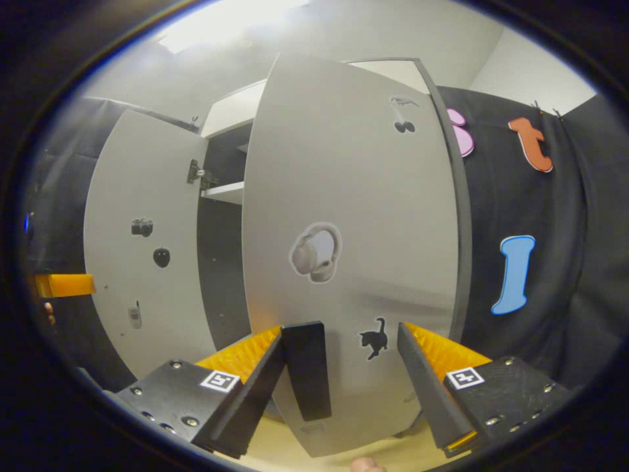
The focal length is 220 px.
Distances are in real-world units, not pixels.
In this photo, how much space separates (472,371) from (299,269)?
5.32 inches

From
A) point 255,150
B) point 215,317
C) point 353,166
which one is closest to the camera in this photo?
point 255,150

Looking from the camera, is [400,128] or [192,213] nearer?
[400,128]

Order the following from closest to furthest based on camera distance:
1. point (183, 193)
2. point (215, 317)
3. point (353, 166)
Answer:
point (353, 166), point (183, 193), point (215, 317)

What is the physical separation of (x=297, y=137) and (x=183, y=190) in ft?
1.060

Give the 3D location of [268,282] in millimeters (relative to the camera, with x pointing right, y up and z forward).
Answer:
(-34, -39, 147)

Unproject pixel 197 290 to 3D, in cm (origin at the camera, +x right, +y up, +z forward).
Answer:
(-25.4, -12.9, 38.0)

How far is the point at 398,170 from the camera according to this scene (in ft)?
0.607

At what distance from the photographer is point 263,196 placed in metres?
0.149

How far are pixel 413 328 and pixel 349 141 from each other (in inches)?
7.33

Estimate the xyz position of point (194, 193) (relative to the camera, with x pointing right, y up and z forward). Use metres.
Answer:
(-0.262, 0.104, 0.387)

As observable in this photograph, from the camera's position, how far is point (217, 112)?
39.2cm

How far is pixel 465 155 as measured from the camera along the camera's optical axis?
1.486 ft

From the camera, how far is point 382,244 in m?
0.174

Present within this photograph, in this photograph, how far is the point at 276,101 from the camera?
0.154 metres

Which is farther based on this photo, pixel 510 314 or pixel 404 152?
pixel 510 314

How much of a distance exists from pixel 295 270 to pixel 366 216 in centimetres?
7.9

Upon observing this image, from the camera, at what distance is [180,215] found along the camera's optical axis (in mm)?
353

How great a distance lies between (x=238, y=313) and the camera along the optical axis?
0.508m

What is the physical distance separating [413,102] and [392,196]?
181 millimetres

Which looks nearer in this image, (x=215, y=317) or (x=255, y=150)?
(x=255, y=150)

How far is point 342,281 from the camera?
6.35 inches

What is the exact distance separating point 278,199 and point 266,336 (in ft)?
0.370
